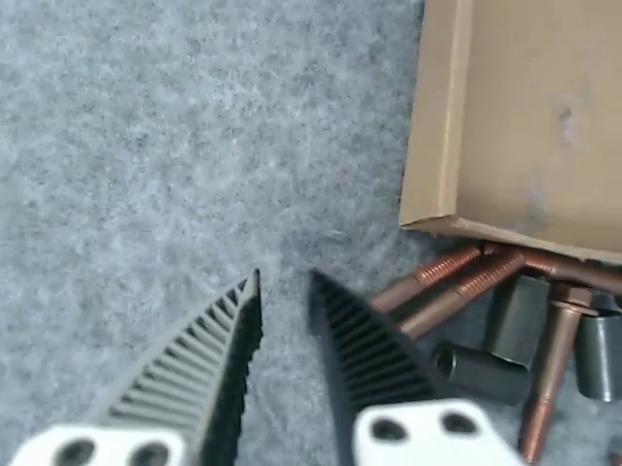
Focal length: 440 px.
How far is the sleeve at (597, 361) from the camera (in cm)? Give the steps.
Real size ~ 2.9 cm
Edge pixels: (597, 316), (597, 400)
Size in the image = 400 - 316 = 84 px
Depth = focal length * real size / size in the image = 440 * 2.9 / 84 = 15.2 cm
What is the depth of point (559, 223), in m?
0.170
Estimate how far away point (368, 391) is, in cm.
8.5
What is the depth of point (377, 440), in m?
0.073
